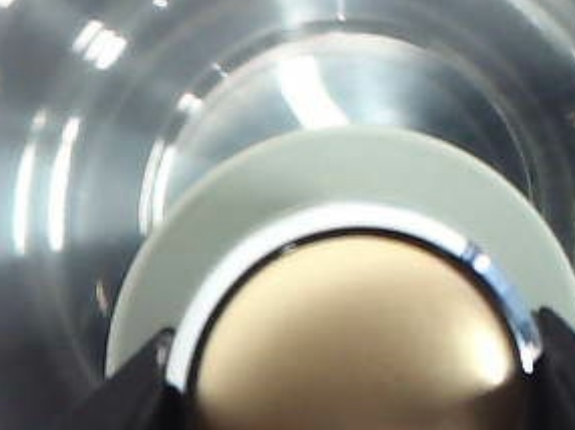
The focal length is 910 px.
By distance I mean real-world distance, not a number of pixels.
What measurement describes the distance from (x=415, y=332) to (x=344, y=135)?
0.041 meters

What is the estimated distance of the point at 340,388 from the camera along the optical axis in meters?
0.111

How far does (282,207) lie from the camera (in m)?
0.134

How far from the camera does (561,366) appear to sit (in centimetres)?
10.8

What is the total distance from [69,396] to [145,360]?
5.84 inches

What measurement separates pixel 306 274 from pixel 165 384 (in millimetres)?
21

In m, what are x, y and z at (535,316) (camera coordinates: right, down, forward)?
(0.034, 0.014, 0.123)

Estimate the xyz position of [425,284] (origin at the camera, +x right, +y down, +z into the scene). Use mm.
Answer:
(17, 9, 112)

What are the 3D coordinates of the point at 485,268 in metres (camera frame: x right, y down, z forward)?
(0.025, 0.007, 0.114)

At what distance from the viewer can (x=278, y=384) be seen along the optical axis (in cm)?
11.1

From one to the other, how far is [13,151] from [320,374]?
0.152 m

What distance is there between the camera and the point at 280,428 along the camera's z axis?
0.363ft

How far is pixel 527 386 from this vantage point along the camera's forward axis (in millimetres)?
111

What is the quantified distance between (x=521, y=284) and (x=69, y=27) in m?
0.135

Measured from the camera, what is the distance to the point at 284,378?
0.366 ft

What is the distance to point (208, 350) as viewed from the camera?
11.3cm

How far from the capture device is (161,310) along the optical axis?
13.6 cm
